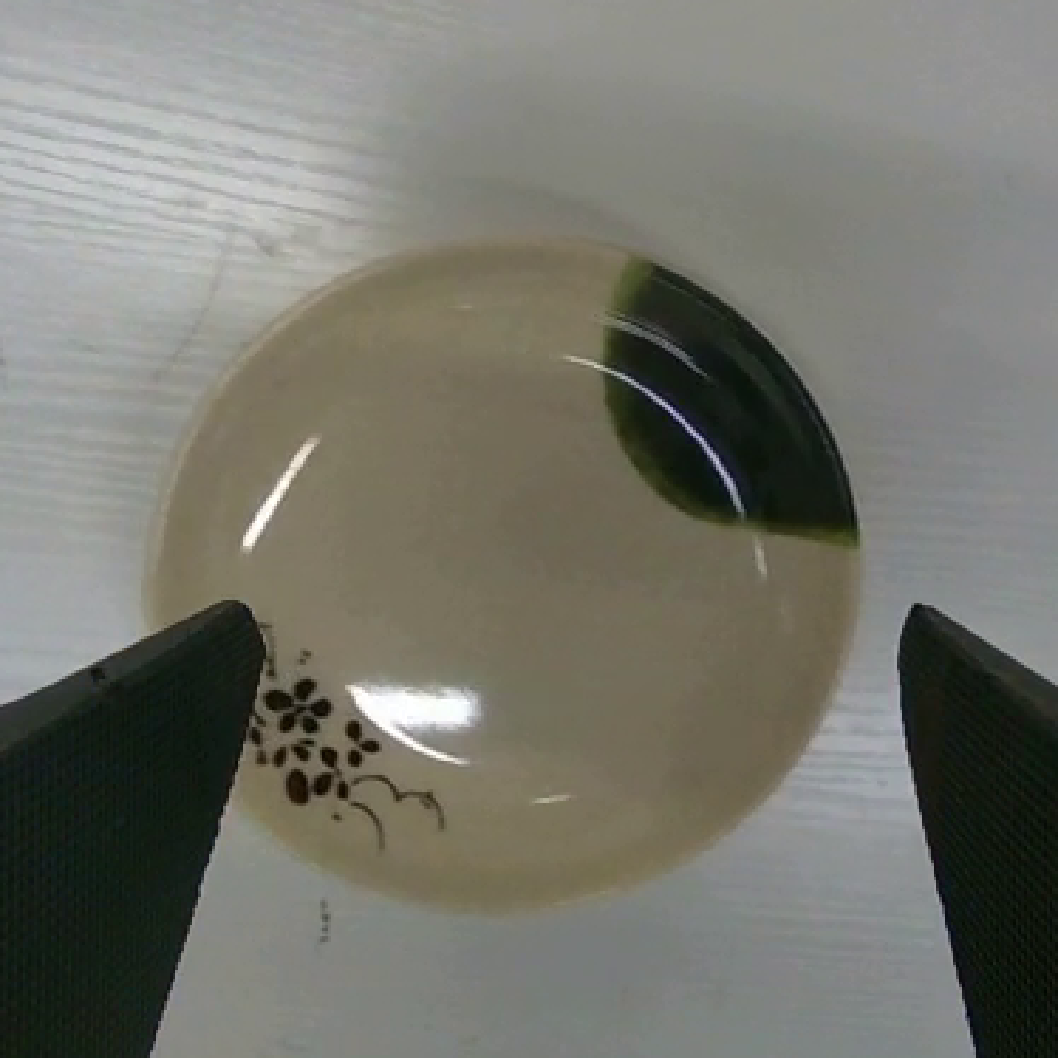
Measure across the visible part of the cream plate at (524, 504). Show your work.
Actual span ~ 15.2 cm
Edges: (363, 273), (661, 870)
Apparent span = sqrt((661 - 363)**2 + (870 - 273)**2) = 667 px
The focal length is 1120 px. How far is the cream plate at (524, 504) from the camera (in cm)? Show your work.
Depth = focal length * actual span / apparent span = 1120 * 15.2 / 667 = 25.5 cm
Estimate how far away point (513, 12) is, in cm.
22.0
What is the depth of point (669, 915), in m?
0.278
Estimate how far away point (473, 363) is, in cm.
23.3
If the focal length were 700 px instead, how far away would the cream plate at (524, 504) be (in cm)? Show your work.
Depth = focal length * actual span / apparent span = 700 * 15.2 / 667 = 16.0 cm
